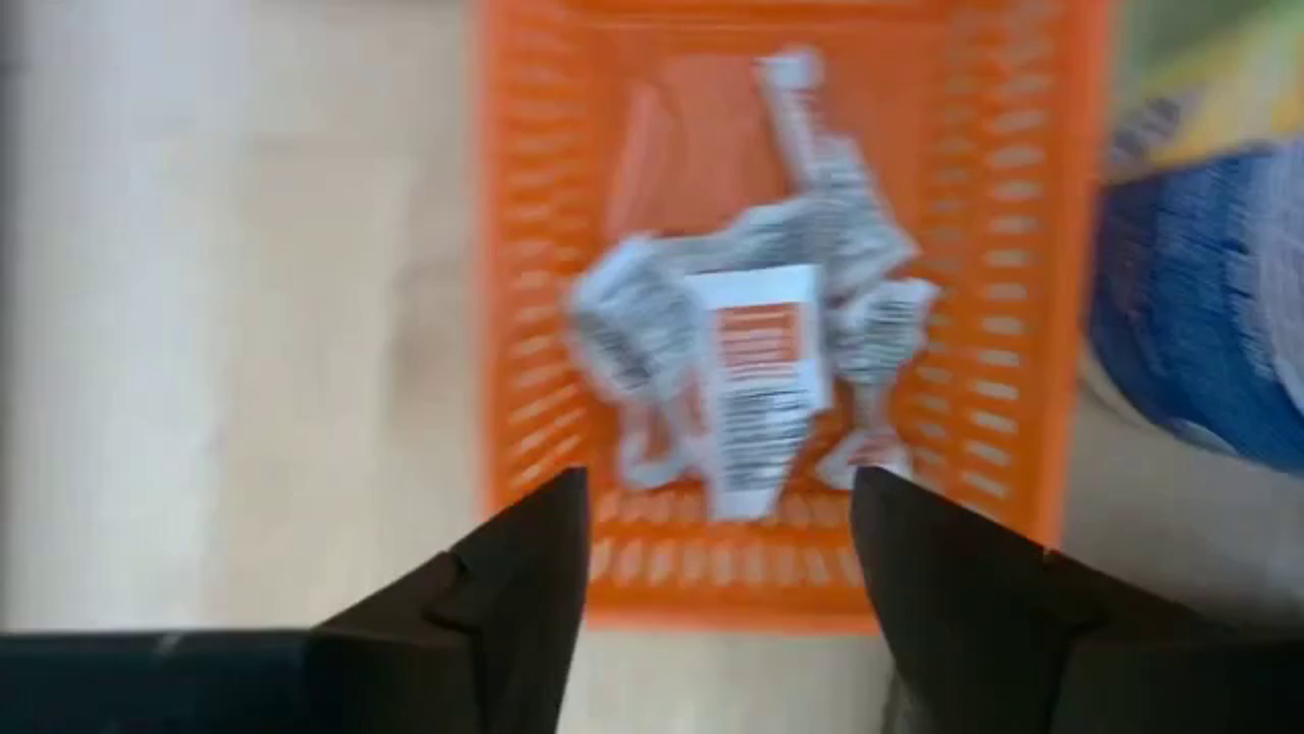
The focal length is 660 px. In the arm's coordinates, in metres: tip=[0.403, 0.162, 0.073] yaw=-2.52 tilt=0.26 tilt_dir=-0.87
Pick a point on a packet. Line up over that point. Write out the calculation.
Packet: at (763, 370)
Going straight down, the gripper lands at: (703, 429)
Error right in the picture ≈ 0.014 m
Error up in the picture ≈ 0.016 m
Picture right, in the arm's axes = (cos(yaw), sin(yaw)) = (cos(-2.52), sin(-2.52)) = (-0.813, -0.582)
Picture up, in the arm's axes = (-sin(yaw), cos(yaw)) = (0.582, -0.813)
Move = error right × picture right + error up × picture up = 0.014 × (-0.813, -0.582) + 0.016 × (0.582, -0.813) = (-0.002, -0.021) m
Target = tip + move = (0.403, 0.162) + (-0.002, -0.021) = (0.401, 0.141) m
Length of the move = √((-0.002)² + (-0.021)²) = 0.021 m
Lined up before the move (within 0.02 m)? 0.021 ≥ 0.02, so no
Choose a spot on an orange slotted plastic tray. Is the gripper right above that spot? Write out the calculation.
Orange slotted plastic tray: at (962, 84)
Going straight down, the gripper lands at: (703, 429)
Error right in the picture ≈ 0.061 m
Error up in the picture ≈ 0.084 m
Picture right, in the arm's axes = (cos(yaw), sin(yaw)) = (cos(-2.52), sin(-2.52)) = (-0.813, -0.582)
Picture up, in the arm's axes = (-sin(yaw), cos(yaw)) = (0.582, -0.813)
Move = error right × picture right + error up × picture up = 0.061 × (-0.813, -0.582) + 0.084 × (0.582, -0.813) = (-0.001, -0.104) m
Target = tip + move = (0.403, 0.162) + (-0.001, -0.104) = (0.402, 0.058) m
Length of the move = √((-0.001)² + (-0.104)²) = 0.104 m
Lined up (within 0.02 m)? 0.104 ≥ 0.02, so no
